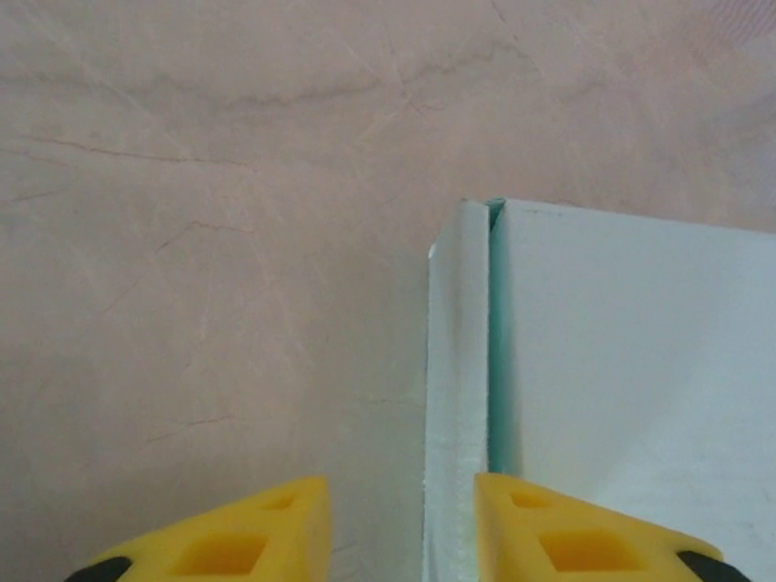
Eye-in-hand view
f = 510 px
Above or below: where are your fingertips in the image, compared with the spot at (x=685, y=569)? Above.
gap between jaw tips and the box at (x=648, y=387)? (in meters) 0.062 meters.
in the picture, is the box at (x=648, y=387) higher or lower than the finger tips Higher.
